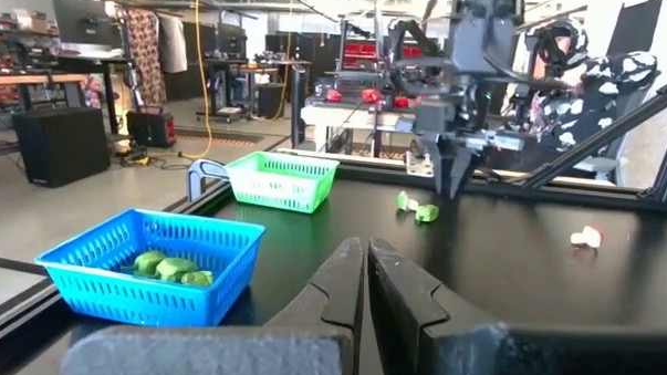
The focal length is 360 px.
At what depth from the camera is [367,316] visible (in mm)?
325

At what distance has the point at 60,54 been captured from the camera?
3548mm

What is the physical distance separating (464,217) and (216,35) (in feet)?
16.535

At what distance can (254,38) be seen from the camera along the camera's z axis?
4856 millimetres

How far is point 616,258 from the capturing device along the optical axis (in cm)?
44.6

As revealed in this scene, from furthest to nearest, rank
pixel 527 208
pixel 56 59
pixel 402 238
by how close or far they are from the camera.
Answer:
1. pixel 56 59
2. pixel 527 208
3. pixel 402 238

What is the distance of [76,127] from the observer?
3123 millimetres

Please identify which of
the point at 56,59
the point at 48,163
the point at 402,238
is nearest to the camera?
the point at 402,238

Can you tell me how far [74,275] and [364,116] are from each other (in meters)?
1.503

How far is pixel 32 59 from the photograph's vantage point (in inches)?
137.71

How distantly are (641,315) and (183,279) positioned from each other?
0.437m

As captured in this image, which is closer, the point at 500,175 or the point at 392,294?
the point at 392,294

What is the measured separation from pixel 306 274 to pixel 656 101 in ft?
2.021

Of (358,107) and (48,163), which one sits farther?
(48,163)

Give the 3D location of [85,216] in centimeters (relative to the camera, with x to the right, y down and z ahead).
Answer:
(-175.0, 20.4, 251.4)

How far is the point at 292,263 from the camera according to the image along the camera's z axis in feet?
1.310

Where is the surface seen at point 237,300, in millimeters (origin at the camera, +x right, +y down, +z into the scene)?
(-90, 105, 332)

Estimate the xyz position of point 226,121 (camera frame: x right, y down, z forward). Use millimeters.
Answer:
(-1617, -999, 5430)

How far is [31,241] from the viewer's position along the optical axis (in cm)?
215.4

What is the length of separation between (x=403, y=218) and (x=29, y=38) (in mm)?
4613

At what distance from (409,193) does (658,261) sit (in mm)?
346

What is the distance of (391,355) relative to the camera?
77 mm

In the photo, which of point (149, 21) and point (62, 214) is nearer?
point (62, 214)
